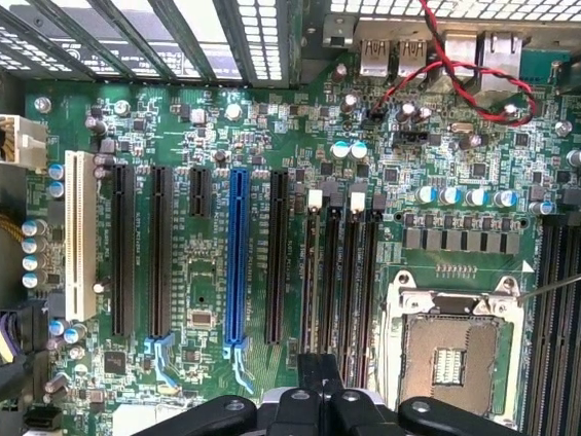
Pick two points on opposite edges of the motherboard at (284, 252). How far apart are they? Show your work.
Real span ~ 27.3 cm
Edge pixels: (28, 270), (543, 235)
Span in the image = sqrt((543 - 28)**2 + (270 - 235)**2) = 516 px
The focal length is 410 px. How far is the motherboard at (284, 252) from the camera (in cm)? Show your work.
Distance = focal length * real span / span in the image = 410 * 27.3 / 516 = 21.7 cm
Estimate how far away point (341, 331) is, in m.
0.22
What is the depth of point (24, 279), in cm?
21.0
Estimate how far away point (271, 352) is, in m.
0.22
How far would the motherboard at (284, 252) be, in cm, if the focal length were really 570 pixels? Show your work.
Distance = focal length * real span / span in the image = 570 * 27.3 / 516 = 30.2 cm
